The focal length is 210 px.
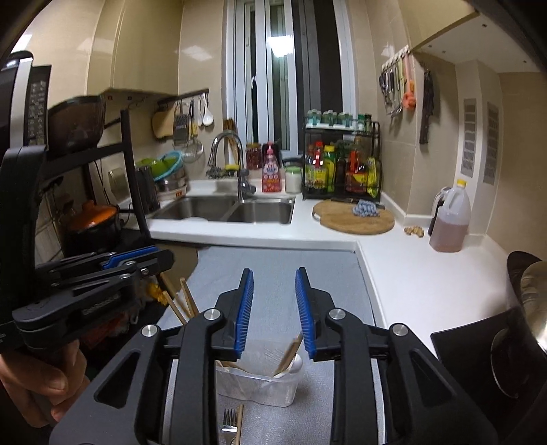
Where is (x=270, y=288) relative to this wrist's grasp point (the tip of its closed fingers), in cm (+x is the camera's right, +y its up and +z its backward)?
(-0.8, -13.3, -40.6)

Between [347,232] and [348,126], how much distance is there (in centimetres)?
55.5

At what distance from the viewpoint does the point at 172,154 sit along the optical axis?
3.442ft

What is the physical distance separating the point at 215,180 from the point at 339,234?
0.867m

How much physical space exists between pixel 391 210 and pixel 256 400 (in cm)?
86.3

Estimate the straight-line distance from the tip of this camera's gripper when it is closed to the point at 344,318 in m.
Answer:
0.063

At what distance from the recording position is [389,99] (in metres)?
0.724

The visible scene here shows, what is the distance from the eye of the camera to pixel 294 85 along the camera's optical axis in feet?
3.411

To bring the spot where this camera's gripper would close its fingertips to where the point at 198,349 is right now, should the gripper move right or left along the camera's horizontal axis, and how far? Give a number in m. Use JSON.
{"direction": "left", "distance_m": 0.026}

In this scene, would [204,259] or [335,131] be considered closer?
[204,259]

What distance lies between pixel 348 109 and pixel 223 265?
1067 millimetres

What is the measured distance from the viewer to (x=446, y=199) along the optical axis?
50.7 centimetres

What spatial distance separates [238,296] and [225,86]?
131.5cm

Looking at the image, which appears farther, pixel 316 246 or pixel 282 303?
pixel 316 246

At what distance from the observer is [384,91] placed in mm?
757

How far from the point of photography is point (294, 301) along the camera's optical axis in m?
0.488

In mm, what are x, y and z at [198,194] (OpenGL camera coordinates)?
(-457, 180, -1215)

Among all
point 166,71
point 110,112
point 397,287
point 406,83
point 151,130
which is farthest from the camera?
point 151,130

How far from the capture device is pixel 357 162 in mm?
942

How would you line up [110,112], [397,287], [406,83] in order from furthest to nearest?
[110,112] > [406,83] > [397,287]

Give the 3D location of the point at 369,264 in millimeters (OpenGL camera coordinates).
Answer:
(265, -113, -529)

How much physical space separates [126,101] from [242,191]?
91.2 centimetres

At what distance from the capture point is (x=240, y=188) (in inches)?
42.84

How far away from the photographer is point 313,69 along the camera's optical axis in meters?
0.972

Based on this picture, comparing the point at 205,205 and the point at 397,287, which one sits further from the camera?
the point at 205,205

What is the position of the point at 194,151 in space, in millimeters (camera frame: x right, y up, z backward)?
(-486, 448, -1178)

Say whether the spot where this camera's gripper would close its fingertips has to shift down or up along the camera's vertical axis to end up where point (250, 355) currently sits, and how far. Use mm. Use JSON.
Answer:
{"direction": "down", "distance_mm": 129}
